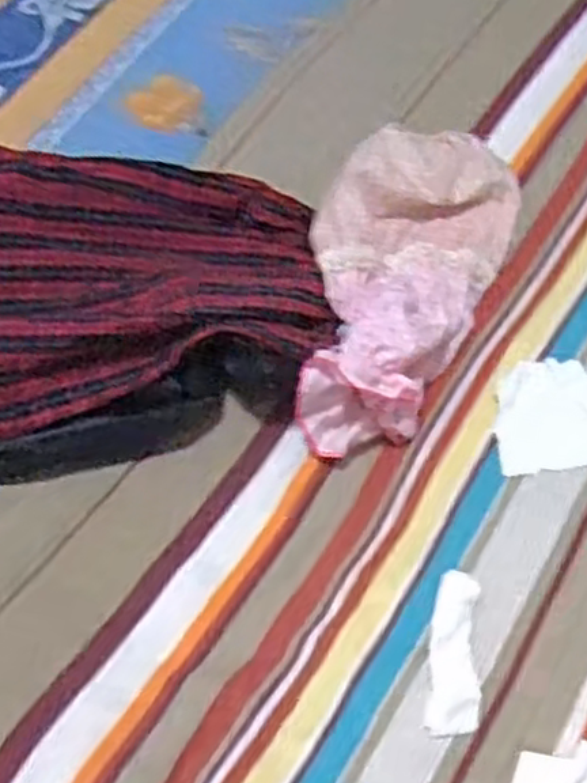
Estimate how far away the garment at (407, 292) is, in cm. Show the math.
Edges: (466, 133), (309, 450)
True size ≈ 22.3 cm
Apparent size = √((466 - 309)² + (450 - 133)²) = 354 px
Focal length ≈ 930 px
Distance from the camera = focal length × true size / apparent size = 930 × 22.3 / 354 = 58.6 cm
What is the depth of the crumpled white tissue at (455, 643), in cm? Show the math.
Edges: (462, 571), (449, 737)
True size ≈ 9.0 cm
Apparent size = √((462 - 449)² + (737 - 571)²) = 167 px
Distance from the camera = focal length × true size / apparent size = 930 × 9.0 / 167 = 50.1 cm
